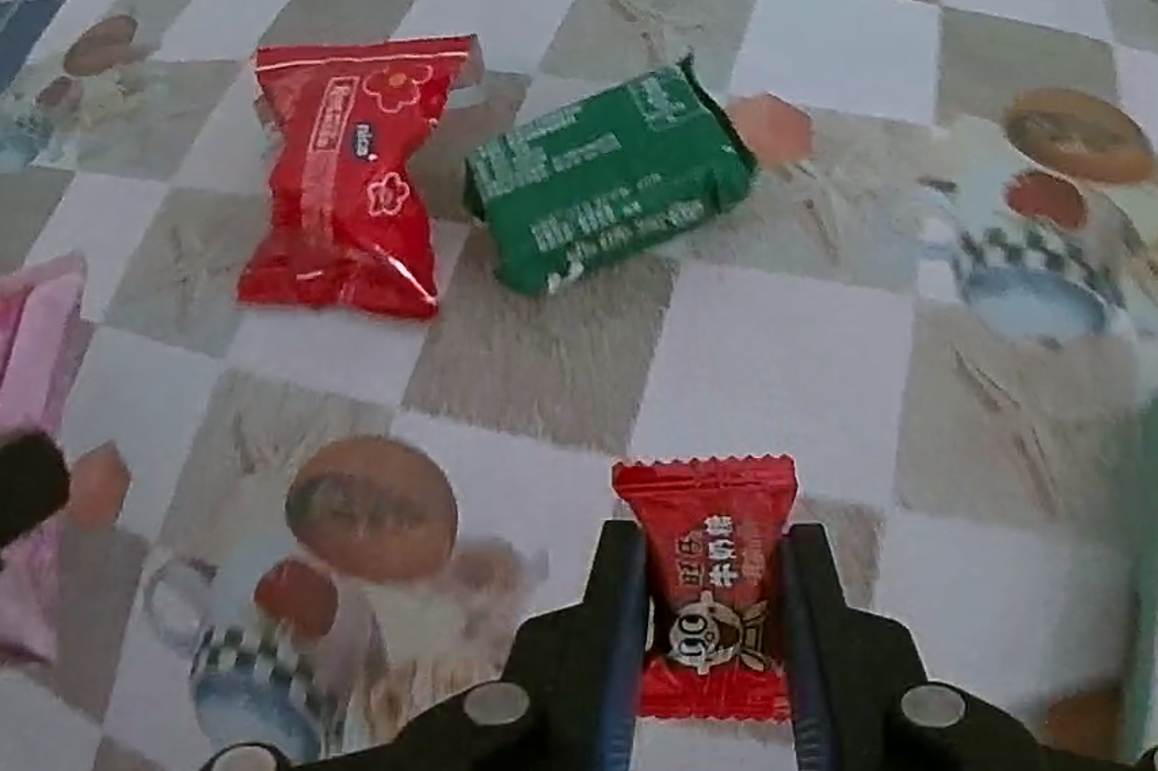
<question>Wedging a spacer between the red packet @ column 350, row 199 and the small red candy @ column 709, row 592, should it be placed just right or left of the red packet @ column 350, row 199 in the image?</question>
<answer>Right.</answer>
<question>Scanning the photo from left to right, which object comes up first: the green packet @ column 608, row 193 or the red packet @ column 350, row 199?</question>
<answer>The red packet.</answer>
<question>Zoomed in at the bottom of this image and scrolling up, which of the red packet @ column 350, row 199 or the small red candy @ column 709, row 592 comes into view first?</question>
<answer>The small red candy.</answer>
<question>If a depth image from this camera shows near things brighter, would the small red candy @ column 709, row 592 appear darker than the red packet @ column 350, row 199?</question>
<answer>No.</answer>
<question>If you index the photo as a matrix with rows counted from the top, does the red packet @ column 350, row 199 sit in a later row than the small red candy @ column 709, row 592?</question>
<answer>No.</answer>
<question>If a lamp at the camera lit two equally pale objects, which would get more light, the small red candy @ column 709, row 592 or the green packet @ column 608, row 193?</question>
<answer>The small red candy.</answer>
